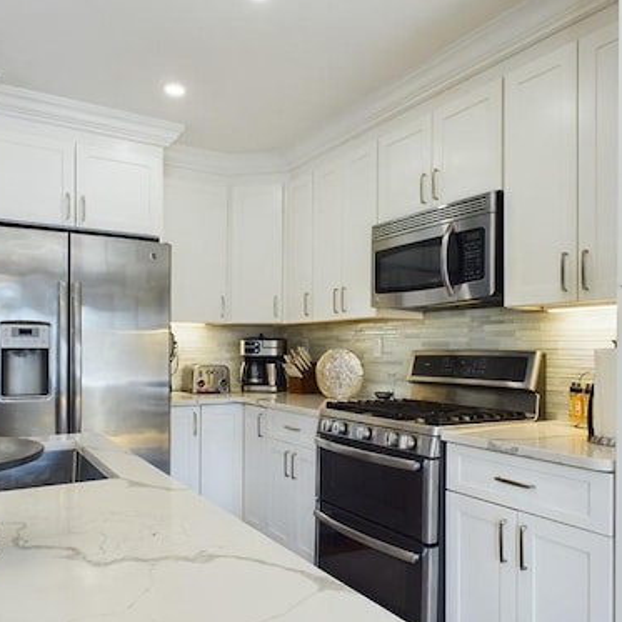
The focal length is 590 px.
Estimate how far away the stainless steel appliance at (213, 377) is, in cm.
394.3
